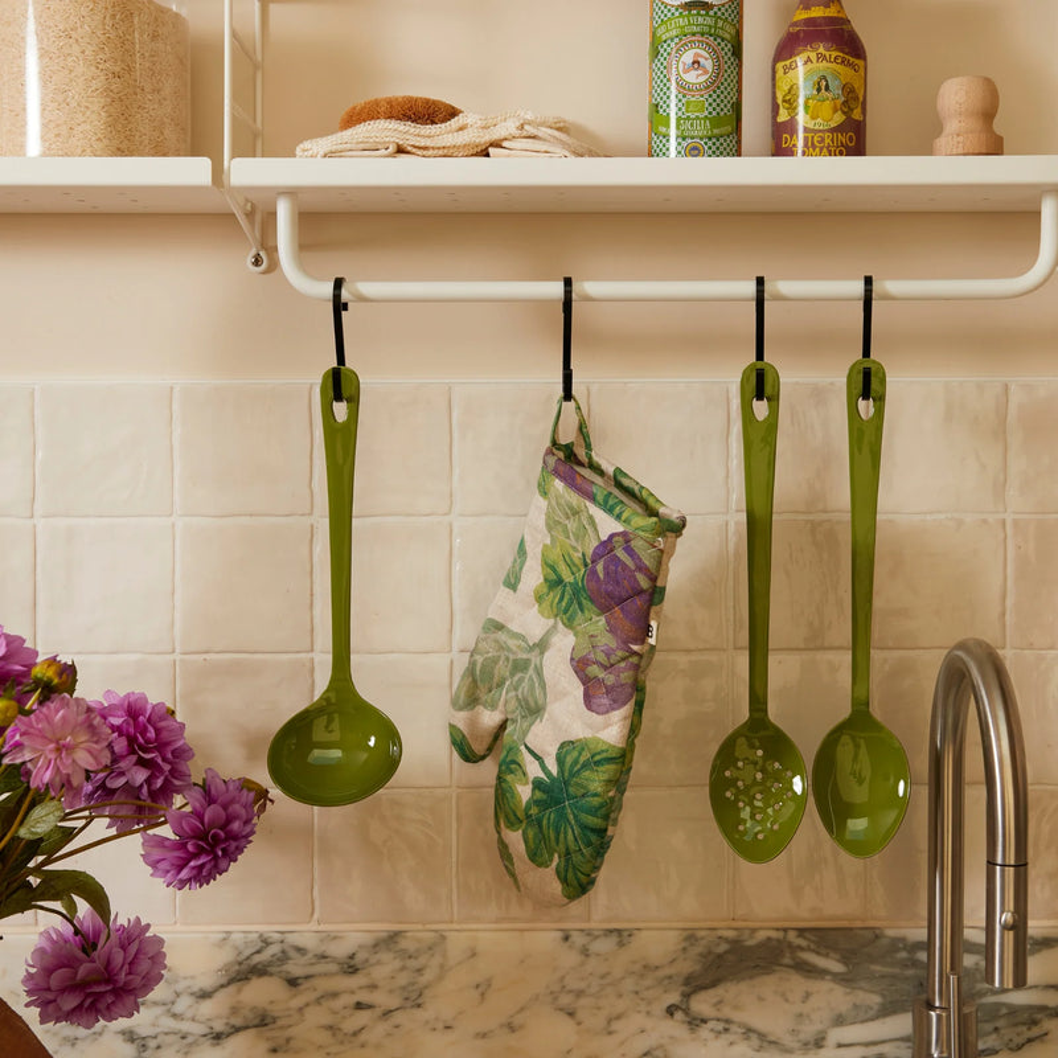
Is the natural scrubbing brush out past 70 centimetres from the camera?
[A] No
[B] Yes
Answer: B
What distance is the oven mitt seen at (568, 668) from the camera at?
[A] 381.2 centimetres
[B] 253.0 centimetres
[C] 111.4 centimetres
[D] 167.9 centimetres
Answer: C
So how far away from us is the black s-hook seen at (337, 335) in this picture?
[A] 114.9 centimetres
[B] 336.9 centimetres
[C] 196.7 centimetres
Answer: A
Camera-to-knitted cream cloth range?
[A] 237.1 centimetres
[B] 509.4 centimetres
[C] 51.4 centimetres
[D] 110.4 centimetres
Answer: D
how far is it the natural scrubbing brush seen at (398, 111) to the black s-hook seen at (337, 335)
[A] 4.0 centimetres
[B] 16.2 centimetres
[C] 8.0 centimetres
[D] 2.0 centimetres
Answer: B
What's the depth to the spot at pixel (310, 475)?
[A] 557.0 centimetres
[B] 203.3 centimetres
[C] 336.5 centimetres
[D] 122.8 centimetres
Answer: D
